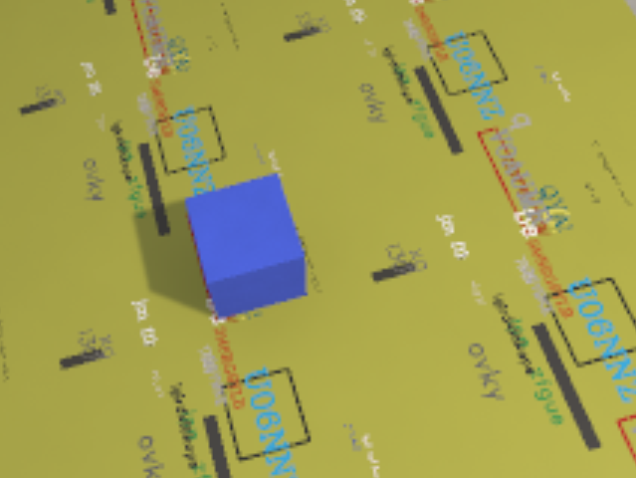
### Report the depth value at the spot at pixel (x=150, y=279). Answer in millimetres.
About 376 mm

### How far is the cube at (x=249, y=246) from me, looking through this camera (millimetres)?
About 333 mm

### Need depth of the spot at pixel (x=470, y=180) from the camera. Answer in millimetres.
About 402 mm

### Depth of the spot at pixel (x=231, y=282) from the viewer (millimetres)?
About 331 mm

